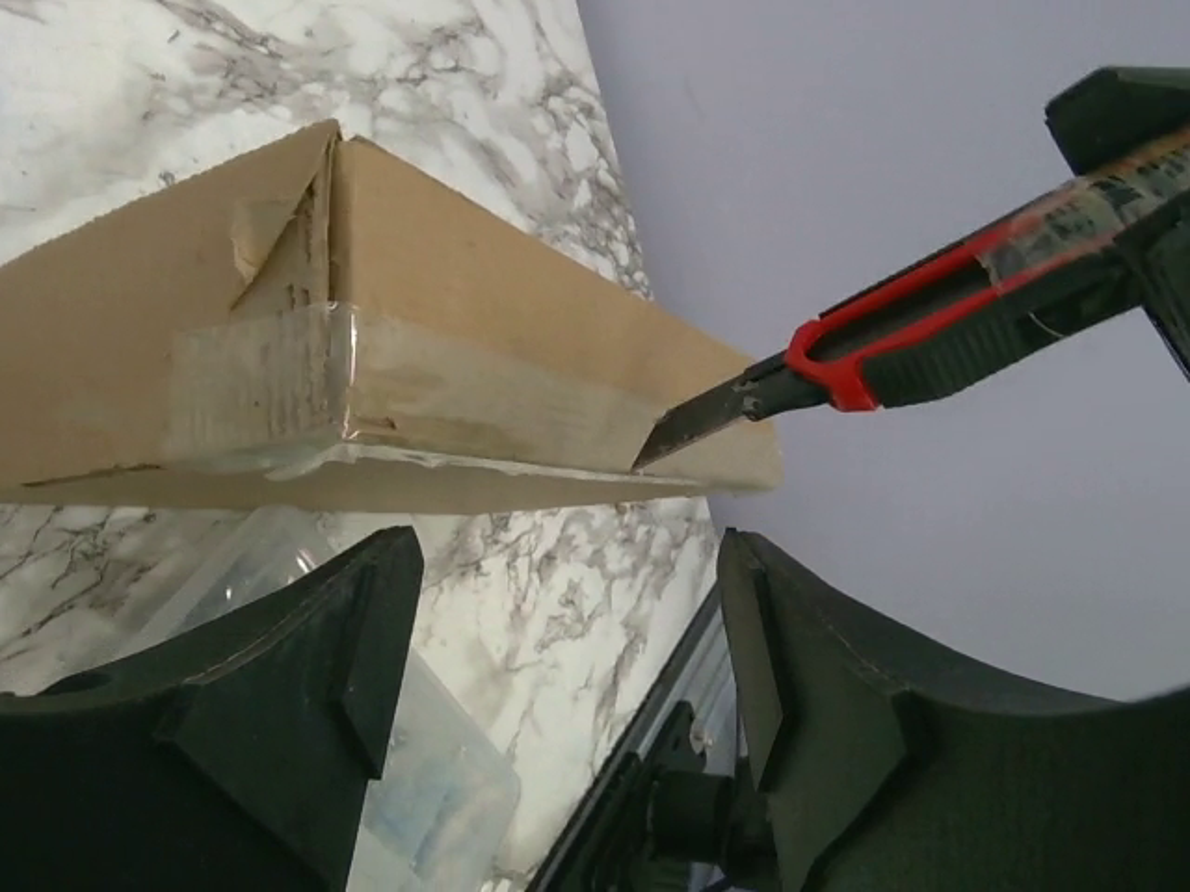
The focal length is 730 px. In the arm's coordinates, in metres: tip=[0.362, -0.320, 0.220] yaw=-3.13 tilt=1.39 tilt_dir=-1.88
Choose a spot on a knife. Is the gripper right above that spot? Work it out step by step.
Knife: at (874, 344)
Spot straight below the gripper: (70, 607)
Error right in the image ≈ 0.026 m
Error up in the image ≈ 0.043 m
Image right, in the arm's axes = (cos(yaw), sin(yaw)) = (cos(-3.13), sin(-3.13)) = (-1.000, -0.012)
Image up, in the arm's axes = (-sin(yaw), cos(yaw)) = (0.012, -1.000)
Move = error right × image right + error up × image up = 0.026 × (-1.000, -0.012) + 0.043 × (0.012, -1.000) = (-0.025, -0.043) m
Goal = tip + move = (0.362, -0.320) + (-0.025, -0.043) = (0.337, -0.363) m
Distance to move = √((-0.025)² + (-0.043)²) = 0.050 m
Lined up (within 0.02 m)? 0.050 ≥ 0.02, so no
